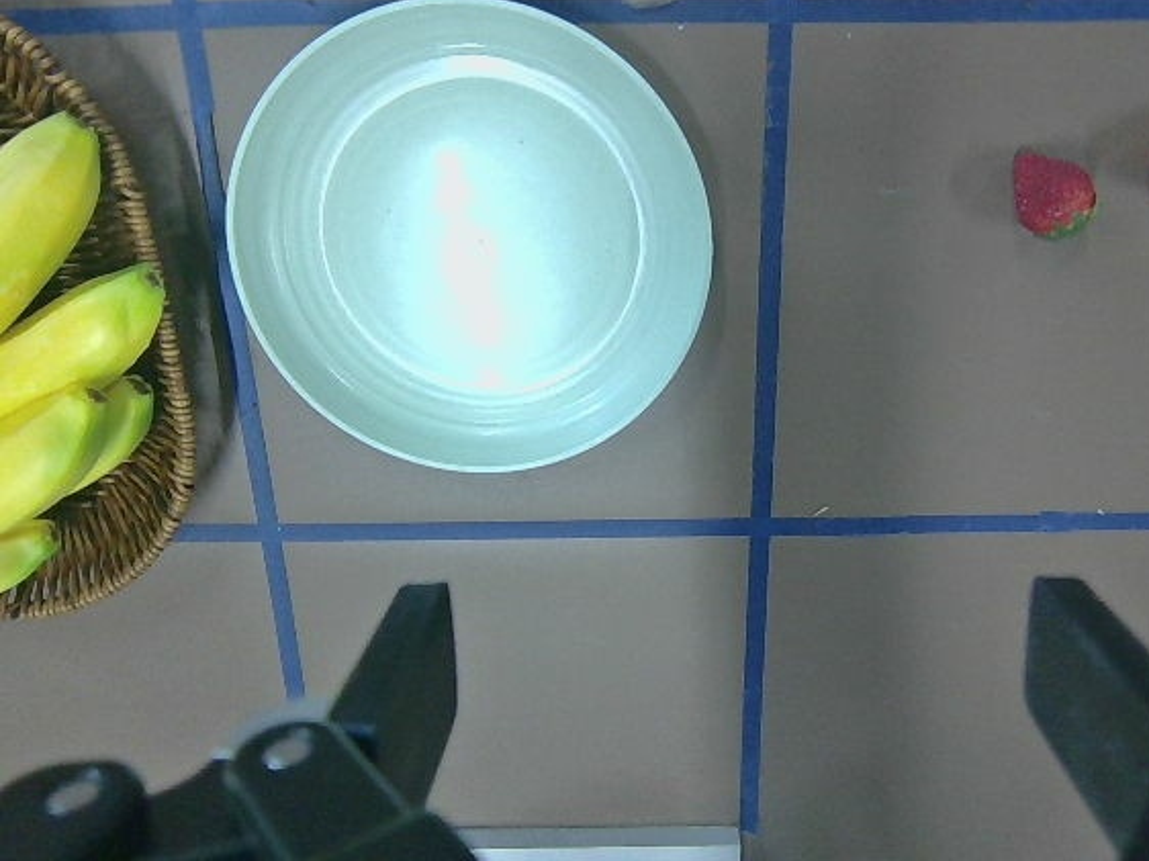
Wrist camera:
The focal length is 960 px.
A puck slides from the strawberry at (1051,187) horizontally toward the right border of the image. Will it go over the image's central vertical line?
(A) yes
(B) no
B
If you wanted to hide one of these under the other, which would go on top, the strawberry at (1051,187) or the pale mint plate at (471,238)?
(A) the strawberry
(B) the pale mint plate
B
